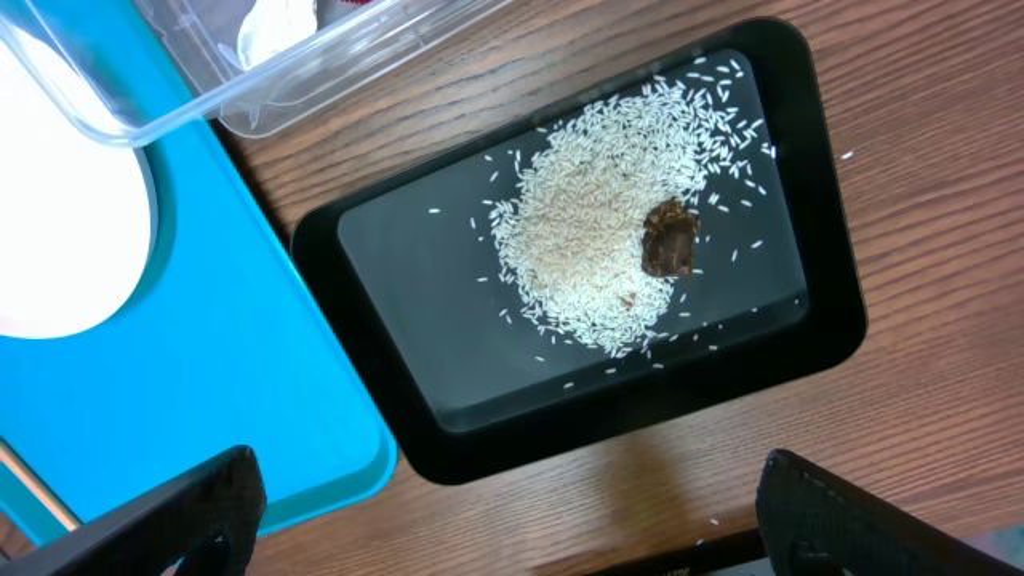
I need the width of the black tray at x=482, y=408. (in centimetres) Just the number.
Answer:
19.5
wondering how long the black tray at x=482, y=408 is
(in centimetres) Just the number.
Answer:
28.2
